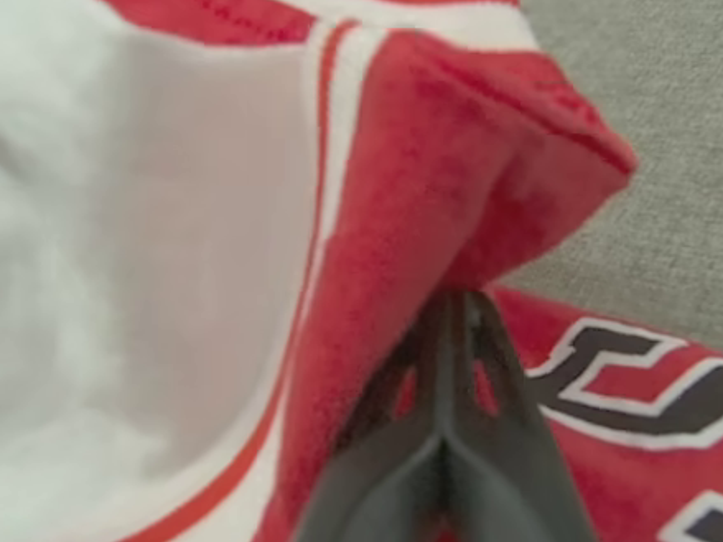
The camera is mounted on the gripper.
camera range to the spot at (33, 534) (millimetres): 117
the garment seen at (102, 287) to the spot at (191, 340) dist (millimetres): 14
depth at the garment seen at (102, 287) (millimetres): 116
